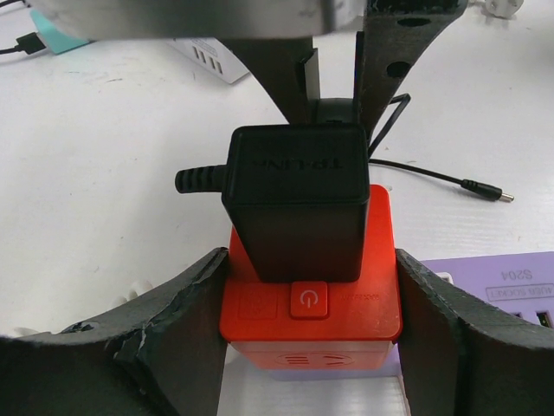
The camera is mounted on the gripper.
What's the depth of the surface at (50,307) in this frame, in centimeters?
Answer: 22.2
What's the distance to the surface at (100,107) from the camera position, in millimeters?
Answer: 317
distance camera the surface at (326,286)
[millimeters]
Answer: 117
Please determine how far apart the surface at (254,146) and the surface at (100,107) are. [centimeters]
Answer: 26.4
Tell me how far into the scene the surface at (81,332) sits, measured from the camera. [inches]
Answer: 2.9
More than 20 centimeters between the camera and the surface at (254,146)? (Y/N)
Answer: N
